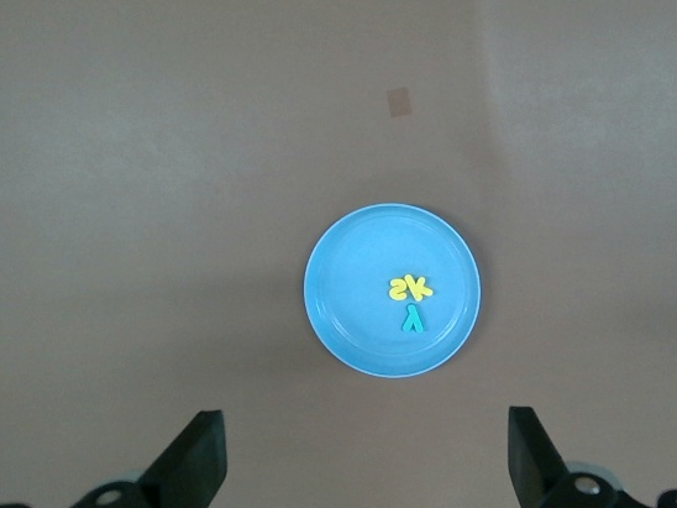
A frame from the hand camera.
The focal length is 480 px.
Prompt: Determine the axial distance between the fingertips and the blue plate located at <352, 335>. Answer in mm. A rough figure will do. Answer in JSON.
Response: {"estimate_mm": 391}

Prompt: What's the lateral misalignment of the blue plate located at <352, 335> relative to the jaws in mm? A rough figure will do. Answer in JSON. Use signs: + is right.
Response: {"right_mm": -45}

